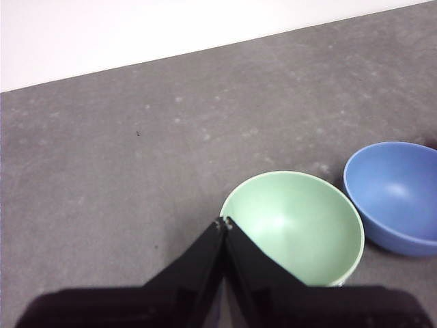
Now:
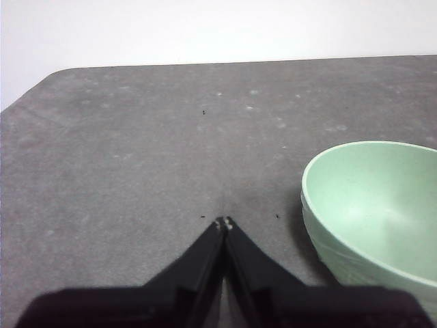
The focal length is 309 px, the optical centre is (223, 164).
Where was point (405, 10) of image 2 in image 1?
out of view
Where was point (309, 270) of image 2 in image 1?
hidden
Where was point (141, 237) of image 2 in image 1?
[114, 276]
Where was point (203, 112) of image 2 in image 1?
[137, 133]
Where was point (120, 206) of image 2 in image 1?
[90, 252]
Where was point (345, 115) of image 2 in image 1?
[256, 115]
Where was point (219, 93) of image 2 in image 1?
[147, 106]
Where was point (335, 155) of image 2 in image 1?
[241, 191]
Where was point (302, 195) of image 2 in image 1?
hidden
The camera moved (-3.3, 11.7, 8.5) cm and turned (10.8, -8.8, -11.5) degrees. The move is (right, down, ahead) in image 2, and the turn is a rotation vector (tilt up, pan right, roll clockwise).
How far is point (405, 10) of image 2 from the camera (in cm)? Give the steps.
In image 1: out of view, so can't triangulate
Estimated depth ≈ 70.8 cm
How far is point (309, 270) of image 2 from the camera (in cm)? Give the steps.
In image 1: hidden, so can't triangulate
Estimated depth ≈ 25.2 cm
